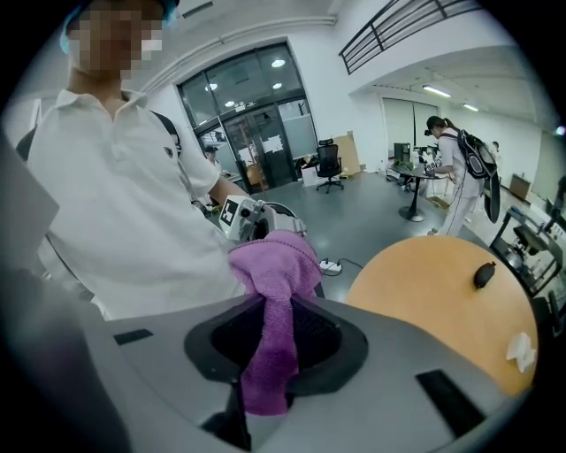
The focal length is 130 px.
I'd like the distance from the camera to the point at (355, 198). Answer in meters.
2.48
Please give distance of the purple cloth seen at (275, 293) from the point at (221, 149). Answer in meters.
4.89
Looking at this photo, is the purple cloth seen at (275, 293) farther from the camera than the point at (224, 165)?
No.
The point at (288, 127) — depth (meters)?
3.39
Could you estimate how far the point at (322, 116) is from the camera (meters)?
3.03
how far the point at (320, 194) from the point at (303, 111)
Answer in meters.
2.61
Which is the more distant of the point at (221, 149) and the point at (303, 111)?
point at (221, 149)
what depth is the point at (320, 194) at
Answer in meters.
3.04
